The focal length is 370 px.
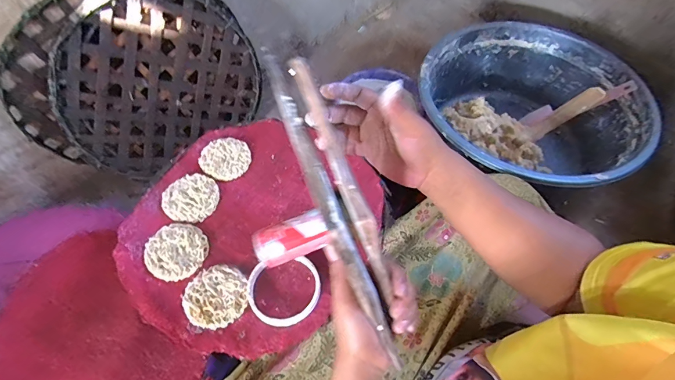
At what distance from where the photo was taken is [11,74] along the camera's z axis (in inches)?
21.62

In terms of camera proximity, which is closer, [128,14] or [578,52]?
[128,14]

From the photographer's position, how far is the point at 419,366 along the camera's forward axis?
0.444m

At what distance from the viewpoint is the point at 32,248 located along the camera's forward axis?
66.2 cm

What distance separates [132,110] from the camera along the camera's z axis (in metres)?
0.658

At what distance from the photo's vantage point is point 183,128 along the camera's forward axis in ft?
2.390

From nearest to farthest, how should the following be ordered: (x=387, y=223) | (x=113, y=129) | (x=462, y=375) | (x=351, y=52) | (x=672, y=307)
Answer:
(x=672, y=307)
(x=462, y=375)
(x=387, y=223)
(x=113, y=129)
(x=351, y=52)

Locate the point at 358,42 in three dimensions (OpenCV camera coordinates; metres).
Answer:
(0.058, -0.419, 1.033)

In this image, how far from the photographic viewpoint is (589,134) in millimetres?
783

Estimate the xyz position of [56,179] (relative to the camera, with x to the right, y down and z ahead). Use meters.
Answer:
(-0.543, -0.020, 0.700)

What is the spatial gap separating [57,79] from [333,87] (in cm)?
49.1

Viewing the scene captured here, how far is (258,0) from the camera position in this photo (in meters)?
0.782

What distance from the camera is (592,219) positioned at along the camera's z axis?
2.412ft

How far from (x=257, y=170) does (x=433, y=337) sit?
326 mm

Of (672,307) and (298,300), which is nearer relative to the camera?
(672,307)

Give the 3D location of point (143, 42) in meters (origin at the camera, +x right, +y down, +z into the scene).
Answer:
(-0.331, -0.252, 0.616)

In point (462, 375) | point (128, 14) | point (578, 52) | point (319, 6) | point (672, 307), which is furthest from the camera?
point (319, 6)

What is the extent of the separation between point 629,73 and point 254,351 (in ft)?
2.643

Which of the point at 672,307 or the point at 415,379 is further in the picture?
the point at 415,379

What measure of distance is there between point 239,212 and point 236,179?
5.8 centimetres

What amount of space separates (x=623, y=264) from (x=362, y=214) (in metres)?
0.235

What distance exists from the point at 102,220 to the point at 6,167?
177mm

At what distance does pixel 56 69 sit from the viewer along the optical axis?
0.558m
